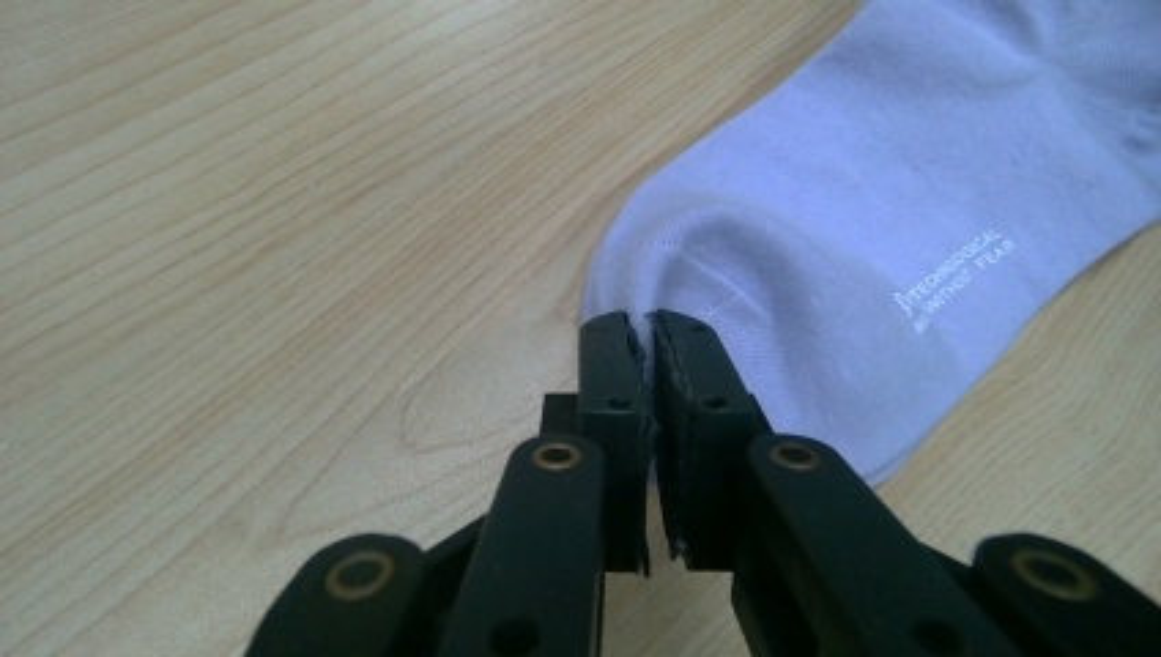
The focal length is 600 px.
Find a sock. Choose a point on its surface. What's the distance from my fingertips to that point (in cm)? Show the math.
Where the fingertips would meet: pixel (631, 368), depth: about 11.4 cm
Sock: pixel (877, 220), depth: about 12.8 cm
Forward = object depth - fingertip depth = 12.8 - 11.4 = 1.4 cm
Right of the fingertips: about 5.5 cm
Down from the fingertips: about -3.1 cm
Distance = sqrt(forward^2 + right^2 + down^2) = sqrt(1.4^2 + 5.5^2 + (-3.1)^2) = 6.5 cm
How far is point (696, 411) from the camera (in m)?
0.073
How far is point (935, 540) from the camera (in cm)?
11.9
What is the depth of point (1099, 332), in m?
0.144
